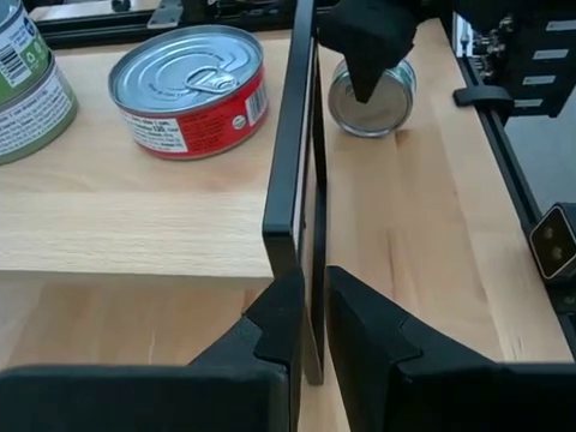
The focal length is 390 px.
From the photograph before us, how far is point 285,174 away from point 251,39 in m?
0.115

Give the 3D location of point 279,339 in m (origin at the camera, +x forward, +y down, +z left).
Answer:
(0.066, 0.021, 0.002)

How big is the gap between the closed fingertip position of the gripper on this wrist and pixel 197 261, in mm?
82

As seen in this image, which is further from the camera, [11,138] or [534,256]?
[534,256]

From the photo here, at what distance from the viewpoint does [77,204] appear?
0.207m

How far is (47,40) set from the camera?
667 millimetres

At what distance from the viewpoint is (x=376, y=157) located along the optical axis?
42.7cm

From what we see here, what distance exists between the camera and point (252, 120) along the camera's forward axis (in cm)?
21.6

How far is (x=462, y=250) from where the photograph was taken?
346mm

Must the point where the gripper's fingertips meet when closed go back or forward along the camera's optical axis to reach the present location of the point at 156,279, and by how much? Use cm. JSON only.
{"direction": "forward", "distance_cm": 6.6}

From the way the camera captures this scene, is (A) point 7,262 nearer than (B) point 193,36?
Yes

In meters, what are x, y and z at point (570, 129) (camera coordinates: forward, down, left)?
(1.635, -0.357, -1.158)

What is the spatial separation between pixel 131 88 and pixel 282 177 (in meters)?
0.115

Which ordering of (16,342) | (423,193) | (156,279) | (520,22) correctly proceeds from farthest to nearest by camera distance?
(520,22) > (423,193) > (16,342) > (156,279)

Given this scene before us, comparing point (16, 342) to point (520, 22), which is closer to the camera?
point (16, 342)

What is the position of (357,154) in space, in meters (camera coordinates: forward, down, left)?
(0.432, -0.068, -0.075)

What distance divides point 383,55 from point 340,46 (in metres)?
0.032

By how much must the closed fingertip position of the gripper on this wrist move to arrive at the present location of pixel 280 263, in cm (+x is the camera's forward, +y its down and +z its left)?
(4.3, -0.2, 0.9)

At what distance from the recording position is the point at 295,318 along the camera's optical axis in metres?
0.075

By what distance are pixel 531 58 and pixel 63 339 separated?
753mm

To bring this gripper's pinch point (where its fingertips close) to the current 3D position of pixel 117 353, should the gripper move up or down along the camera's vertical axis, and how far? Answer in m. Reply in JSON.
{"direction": "down", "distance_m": 0.091}

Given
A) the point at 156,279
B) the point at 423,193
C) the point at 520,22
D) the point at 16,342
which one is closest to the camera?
the point at 156,279

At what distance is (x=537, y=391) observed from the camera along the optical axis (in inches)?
1.39

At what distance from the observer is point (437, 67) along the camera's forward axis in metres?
0.525

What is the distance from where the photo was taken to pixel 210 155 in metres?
0.222

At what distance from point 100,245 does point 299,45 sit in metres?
0.151

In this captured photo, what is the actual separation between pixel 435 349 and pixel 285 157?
0.369 feet
